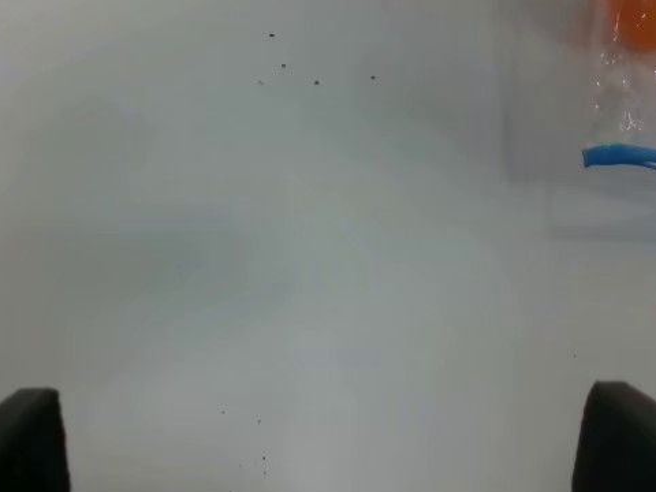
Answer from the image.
(1) Estimate the distance from the camera to point column 649, row 237. Report lengths in meters. Tell me briefly.
Solution: Point column 649, row 237 sits about 0.436 m away.
(2) Estimate the distance from the camera to point column 371, row 335. Report lengths in meters. Tell me briefly.
Solution: Point column 371, row 335 sits about 0.399 m away.
(3) Estimate the distance from the camera to point column 264, row 152. Report lengths in meters. Tell me briefly.
Solution: Point column 264, row 152 sits about 0.468 m away.
(4) Estimate the distance from the camera to point column 41, row 200. Report lengths in meters. Tell me briefly.
Solution: Point column 41, row 200 sits about 0.448 m away.
(5) Estimate the distance from the camera to point column 238, row 383. Report lengths in meters. Tell me briefly.
Solution: Point column 238, row 383 sits about 0.384 m away.
